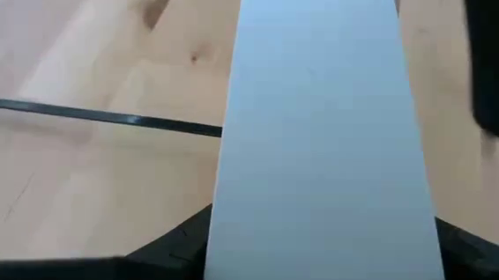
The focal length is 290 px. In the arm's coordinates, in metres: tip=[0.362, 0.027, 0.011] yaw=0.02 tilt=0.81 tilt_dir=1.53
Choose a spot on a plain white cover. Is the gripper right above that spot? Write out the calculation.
Plain white cover: at (323, 246)
Spot straight below the gripper: (310, 206)
Gap right in the picture ≈ -0.002 m
Gap up in the picture ≈ -0.021 m
Picture right, in the arm's axes = (cos(yaw), sin(yaw)) = (cos(0.02), sin(0.02)) = (1.000, 0.020)
Picture up, in the arm's axes = (-sin(yaw), cos(yaw)) = (-0.020, 1.000)
Move = gap right × picture right + gap up × picture up = -0.002 × (1.000, 0.020) + (-0.021) × (-0.020, 1.000) = (-0.002, -0.021) m
Target = tip + move = (0.362, 0.027) + (-0.002, -0.021) = (0.360, 0.006) m
Length of the move = √((-0.002)² + (-0.021)²) = 0.021 m
Lined up (within 0.02 m)? 0.021 ≥ 0.02, so no
